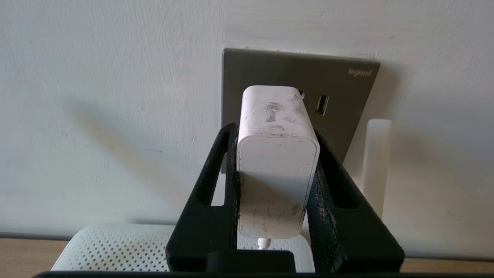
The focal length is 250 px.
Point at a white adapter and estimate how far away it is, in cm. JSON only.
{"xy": [276, 162], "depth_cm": 9.6}
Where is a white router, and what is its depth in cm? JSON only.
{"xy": [116, 247], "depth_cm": 20.8}
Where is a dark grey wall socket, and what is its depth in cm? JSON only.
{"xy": [339, 92], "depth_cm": 15.2}
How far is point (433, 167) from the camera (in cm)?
19.7
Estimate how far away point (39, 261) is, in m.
0.233
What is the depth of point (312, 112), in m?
0.160
